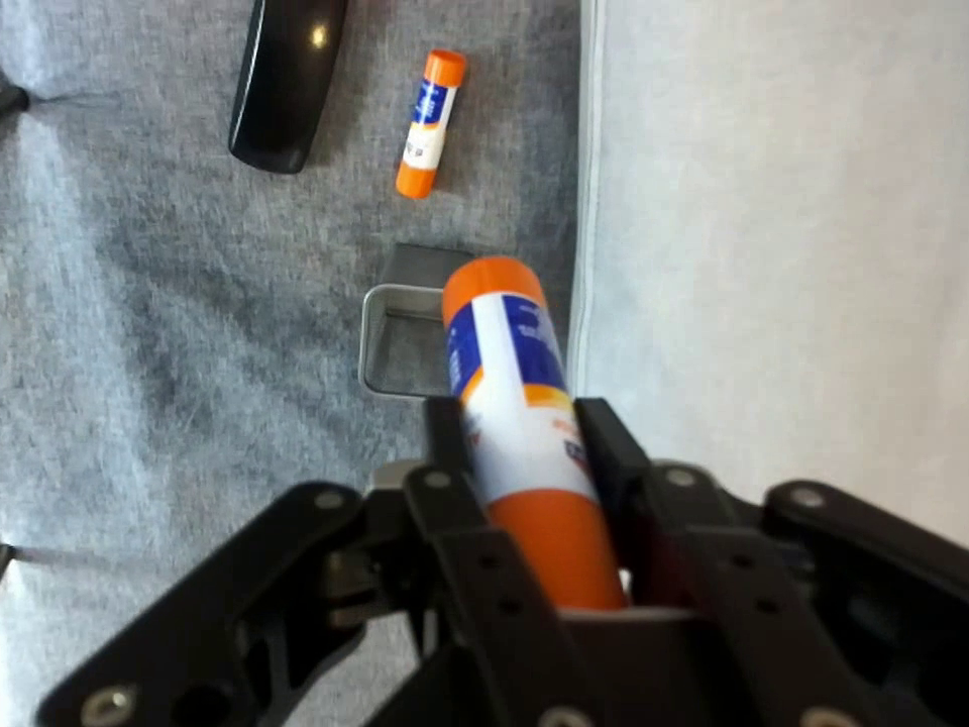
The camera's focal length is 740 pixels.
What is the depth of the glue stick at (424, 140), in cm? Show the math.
Real span ≈ 10.8 cm
Edge pixels: (408, 196), (450, 50)
Apparent span = √((450 − 408)² + (196 − 50)²) = 152 px
Distance from the camera = focal length × real span ÷ apparent span = 740 × 10.8 ÷ 152 = 52.6 cm
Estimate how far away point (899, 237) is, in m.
0.396
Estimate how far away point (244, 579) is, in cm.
10.0
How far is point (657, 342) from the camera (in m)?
0.451
